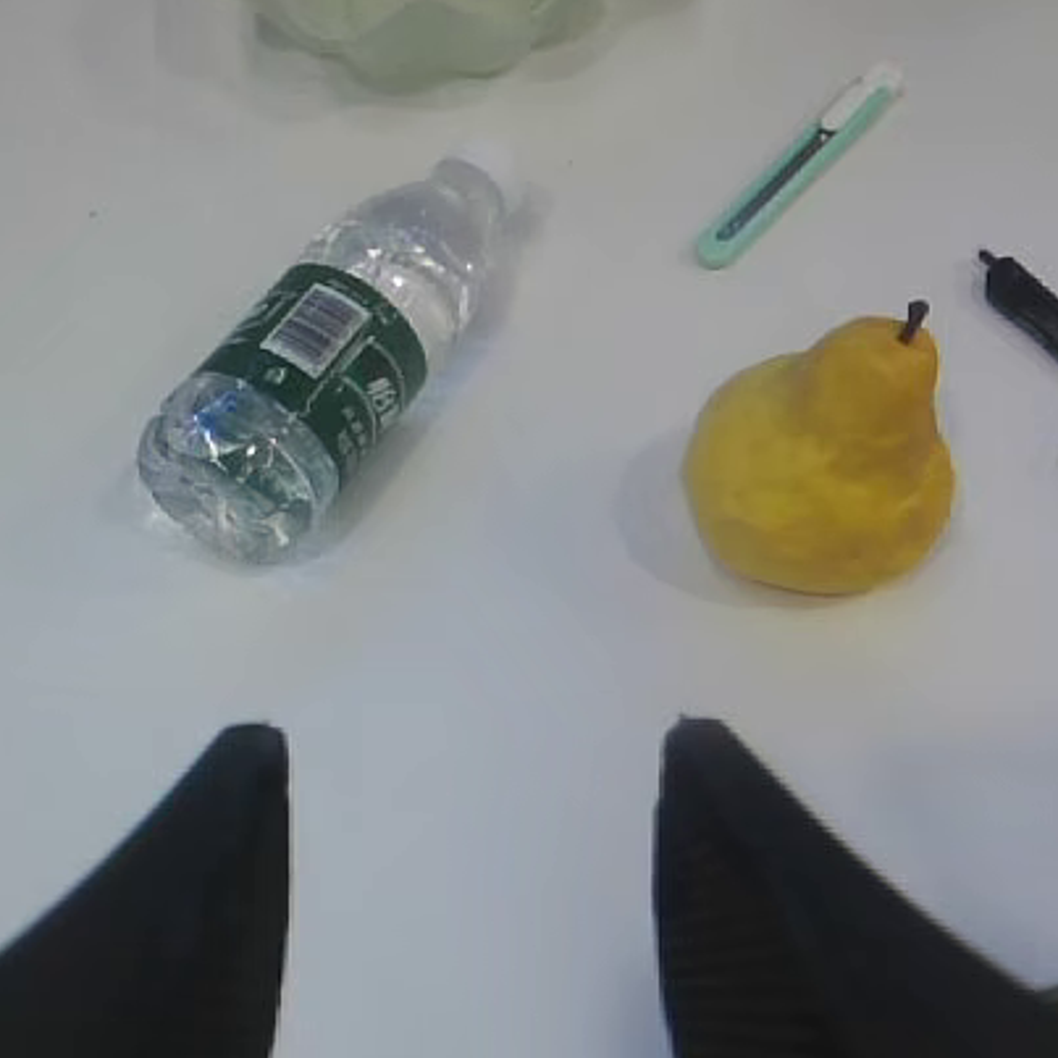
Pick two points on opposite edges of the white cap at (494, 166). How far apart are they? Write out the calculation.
Actual span: about 2.7 cm
Opposite edges: (468, 142), (523, 194)
Apparent span = sqrt((523 - 468)^2 + (194 - 142)^2) = 76 px
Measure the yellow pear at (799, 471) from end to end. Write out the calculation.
Actual span: about 6.9 cm
Opposite edges: (692, 502), (939, 432)
Apparent span = sqrt((939 - 692)^2 + (502 - 432)^2) = 257 px
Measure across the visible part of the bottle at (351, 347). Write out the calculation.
Actual span: about 5.7 cm
Opposite edges: (280, 281), (411, 403)
Apparent span = sqrt((411 - 280)^2 + (403 - 281)^2) = 179 px
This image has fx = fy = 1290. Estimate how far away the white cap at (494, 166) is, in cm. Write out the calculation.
Distance from the camera = focal length * actual span / apparent span = 1290 * 2.7 / 76 = 45.8 cm
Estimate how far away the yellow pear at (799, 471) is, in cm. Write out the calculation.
Distance from the camera = focal length * actual span / apparent span = 1290 * 6.9 / 257 = 34.6 cm
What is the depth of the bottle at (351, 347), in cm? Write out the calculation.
Distance from the camera = focal length * actual span / apparent span = 1290 * 5.7 / 179 = 41.1 cm
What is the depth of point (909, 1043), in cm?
7.0
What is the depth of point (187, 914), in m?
0.085
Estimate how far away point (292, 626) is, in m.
0.402
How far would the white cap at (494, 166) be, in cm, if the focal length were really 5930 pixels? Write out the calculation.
Distance from the camera = focal length * actual span / apparent span = 5930 * 2.7 / 76 = 210.7 cm
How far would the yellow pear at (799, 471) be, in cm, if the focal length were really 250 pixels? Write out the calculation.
Distance from the camera = focal length * actual span / apparent span = 250 * 6.9 / 257 = 6.7 cm
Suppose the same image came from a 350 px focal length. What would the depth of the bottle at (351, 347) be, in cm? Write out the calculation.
Distance from the camera = focal length * actual span / apparent span = 350 * 5.7 / 179 = 11.1 cm
